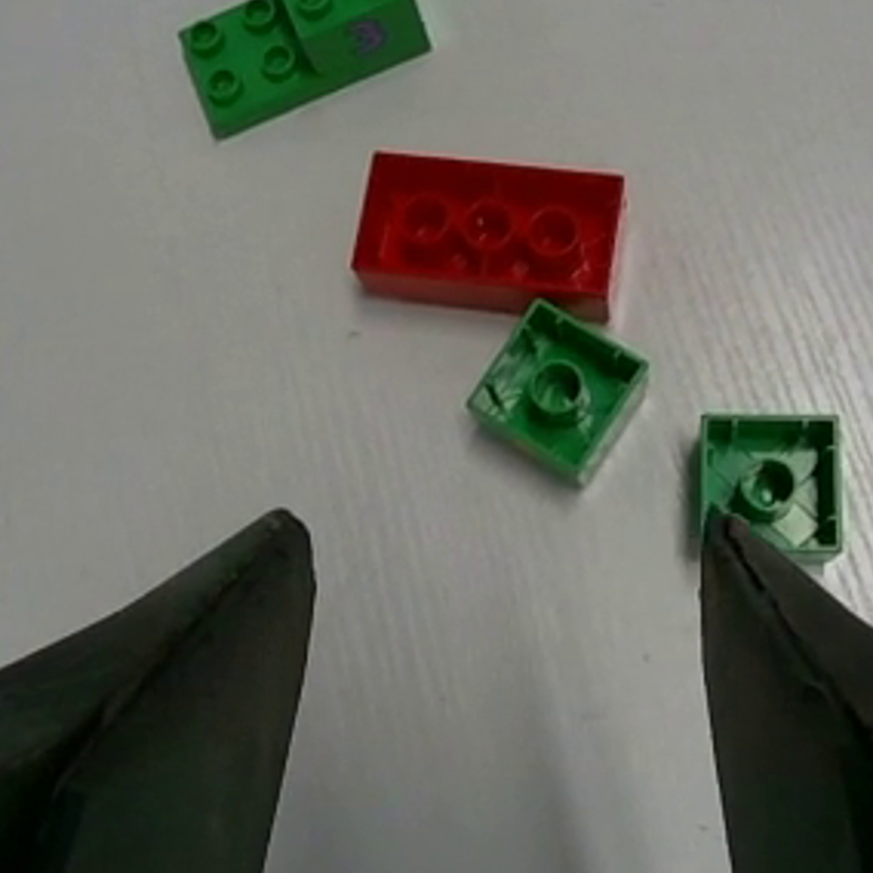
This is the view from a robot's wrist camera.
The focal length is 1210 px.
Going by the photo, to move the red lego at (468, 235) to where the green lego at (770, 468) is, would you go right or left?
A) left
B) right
B
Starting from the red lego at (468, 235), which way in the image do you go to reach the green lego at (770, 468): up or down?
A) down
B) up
A
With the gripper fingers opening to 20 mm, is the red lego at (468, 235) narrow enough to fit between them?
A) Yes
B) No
B
